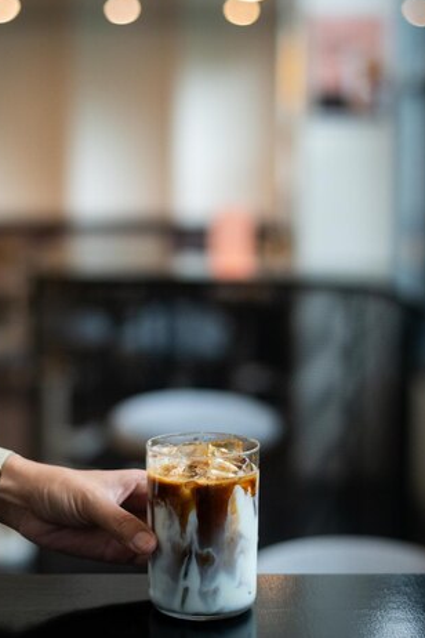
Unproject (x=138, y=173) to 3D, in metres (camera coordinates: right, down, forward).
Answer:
(-0.68, -1.34, 9.63)

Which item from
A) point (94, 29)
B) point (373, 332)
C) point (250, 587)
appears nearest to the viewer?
point (250, 587)

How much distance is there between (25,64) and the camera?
9.40 m

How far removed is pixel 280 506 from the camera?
155 inches

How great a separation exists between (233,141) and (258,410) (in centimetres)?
716

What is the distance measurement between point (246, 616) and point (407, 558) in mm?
793

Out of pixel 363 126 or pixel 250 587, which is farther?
pixel 363 126

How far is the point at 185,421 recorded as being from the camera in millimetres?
2662

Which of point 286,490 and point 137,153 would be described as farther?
point 137,153

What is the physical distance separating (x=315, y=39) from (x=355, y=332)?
46.4 inches

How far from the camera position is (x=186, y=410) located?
2714 millimetres

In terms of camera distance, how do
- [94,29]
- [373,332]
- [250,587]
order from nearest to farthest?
1. [250,587]
2. [373,332]
3. [94,29]

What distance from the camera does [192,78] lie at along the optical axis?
31.1ft

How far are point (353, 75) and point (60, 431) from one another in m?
1.82

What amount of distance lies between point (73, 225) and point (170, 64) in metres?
1.70

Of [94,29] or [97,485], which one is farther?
[94,29]

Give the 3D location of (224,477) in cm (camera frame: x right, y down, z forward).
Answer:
(1, 13, 90)

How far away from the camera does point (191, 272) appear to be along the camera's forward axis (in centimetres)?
386

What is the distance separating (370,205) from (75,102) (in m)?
5.91

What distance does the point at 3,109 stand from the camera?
31.1 feet

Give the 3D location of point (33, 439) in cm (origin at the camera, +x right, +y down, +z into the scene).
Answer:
(-77, 52, 455)

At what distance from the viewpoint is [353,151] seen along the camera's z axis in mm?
4067

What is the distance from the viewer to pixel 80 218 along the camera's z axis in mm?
9540
